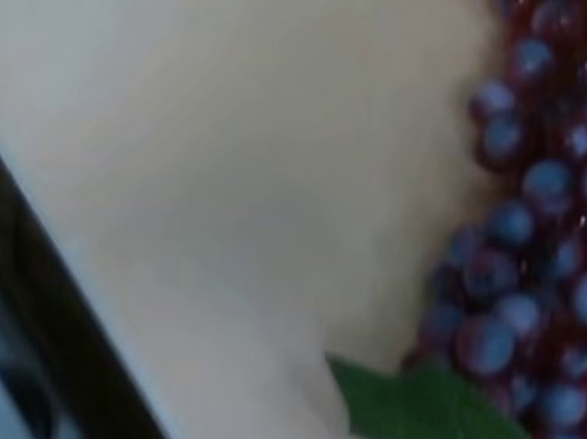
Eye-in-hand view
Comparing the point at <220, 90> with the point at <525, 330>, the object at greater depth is the point at <220, 90>.
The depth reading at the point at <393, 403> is 29 centimeters.
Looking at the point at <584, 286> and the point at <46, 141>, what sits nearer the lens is the point at <584, 286>.
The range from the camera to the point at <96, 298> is 36 centimeters.
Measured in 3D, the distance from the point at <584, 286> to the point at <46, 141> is 21 centimeters.
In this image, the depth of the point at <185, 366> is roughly 35 centimeters.
